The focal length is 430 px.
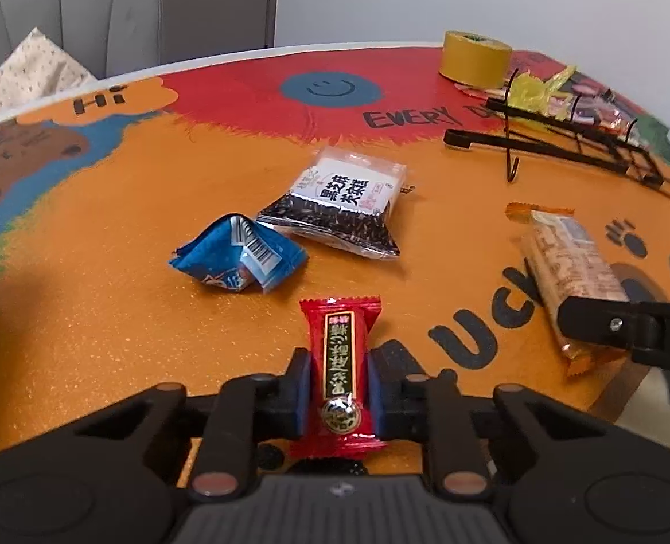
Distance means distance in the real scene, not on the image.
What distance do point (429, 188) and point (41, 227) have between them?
252 mm

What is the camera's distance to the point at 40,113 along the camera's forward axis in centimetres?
32.0

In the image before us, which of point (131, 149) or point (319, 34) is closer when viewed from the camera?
point (131, 149)

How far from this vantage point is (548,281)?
0.634 feet

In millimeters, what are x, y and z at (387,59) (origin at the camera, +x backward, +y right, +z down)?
(-467, 63, -254)

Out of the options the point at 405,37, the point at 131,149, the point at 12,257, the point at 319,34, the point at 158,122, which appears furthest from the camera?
the point at 319,34

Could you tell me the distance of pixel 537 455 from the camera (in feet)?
0.214

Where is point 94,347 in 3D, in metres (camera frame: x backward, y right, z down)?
(-0.169, -0.108, 0.034)

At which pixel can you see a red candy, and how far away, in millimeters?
(342, 368), 140 millimeters

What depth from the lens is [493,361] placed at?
0.187 metres

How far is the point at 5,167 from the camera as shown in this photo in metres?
0.257

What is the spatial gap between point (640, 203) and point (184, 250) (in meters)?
0.369

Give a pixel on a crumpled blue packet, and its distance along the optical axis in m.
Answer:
(239, 262), 0.188 m

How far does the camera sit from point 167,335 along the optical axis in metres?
0.179

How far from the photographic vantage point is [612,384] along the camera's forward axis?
18.0 cm

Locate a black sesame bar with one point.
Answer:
(339, 207)

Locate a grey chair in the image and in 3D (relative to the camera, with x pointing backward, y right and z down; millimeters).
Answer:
[64, 7], at (-652, -589, -565)

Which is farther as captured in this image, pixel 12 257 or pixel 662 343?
pixel 12 257

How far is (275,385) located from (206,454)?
0.041 meters

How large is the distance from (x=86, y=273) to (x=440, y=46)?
1.824 ft

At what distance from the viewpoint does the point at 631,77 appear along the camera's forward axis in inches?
22.55
